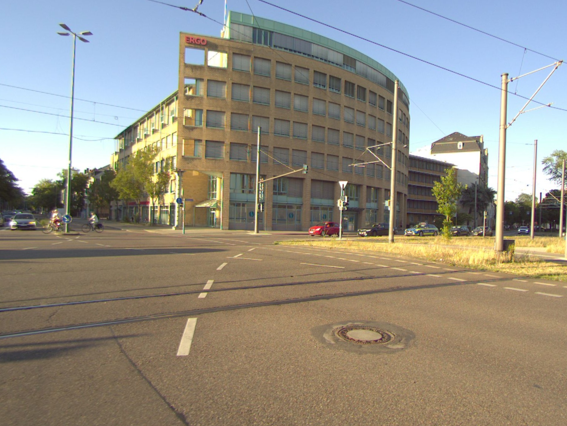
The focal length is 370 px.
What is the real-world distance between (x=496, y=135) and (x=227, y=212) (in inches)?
1369

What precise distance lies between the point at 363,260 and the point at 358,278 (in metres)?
3.64

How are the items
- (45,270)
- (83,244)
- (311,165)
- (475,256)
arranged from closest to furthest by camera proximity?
(45,270)
(475,256)
(83,244)
(311,165)

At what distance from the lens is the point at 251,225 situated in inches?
1842

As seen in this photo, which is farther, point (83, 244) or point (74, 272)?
point (83, 244)

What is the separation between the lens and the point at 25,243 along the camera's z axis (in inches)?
661

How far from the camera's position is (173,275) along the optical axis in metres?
8.56

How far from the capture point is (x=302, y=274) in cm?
935

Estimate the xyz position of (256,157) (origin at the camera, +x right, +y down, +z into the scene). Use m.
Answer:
(-3.00, -6.08, 41.72)

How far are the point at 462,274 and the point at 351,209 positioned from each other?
45.1 metres

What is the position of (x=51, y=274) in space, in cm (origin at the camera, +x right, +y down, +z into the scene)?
(-509, 130, 824)

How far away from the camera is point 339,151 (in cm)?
5197

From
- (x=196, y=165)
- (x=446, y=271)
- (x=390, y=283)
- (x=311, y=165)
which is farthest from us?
(x=311, y=165)

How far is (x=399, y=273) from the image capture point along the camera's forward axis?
394 inches

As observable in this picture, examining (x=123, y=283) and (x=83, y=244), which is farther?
(x=83, y=244)

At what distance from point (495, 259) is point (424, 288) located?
7.61m

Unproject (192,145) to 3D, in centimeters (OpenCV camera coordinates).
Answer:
(-1085, -775, 4450)

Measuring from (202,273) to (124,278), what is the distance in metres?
1.72

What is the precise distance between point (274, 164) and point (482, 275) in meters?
38.4

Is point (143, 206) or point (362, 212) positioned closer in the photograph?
point (362, 212)

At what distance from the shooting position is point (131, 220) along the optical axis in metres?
61.3

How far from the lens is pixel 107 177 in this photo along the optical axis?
7205 cm

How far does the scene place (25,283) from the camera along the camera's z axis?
24.0 ft
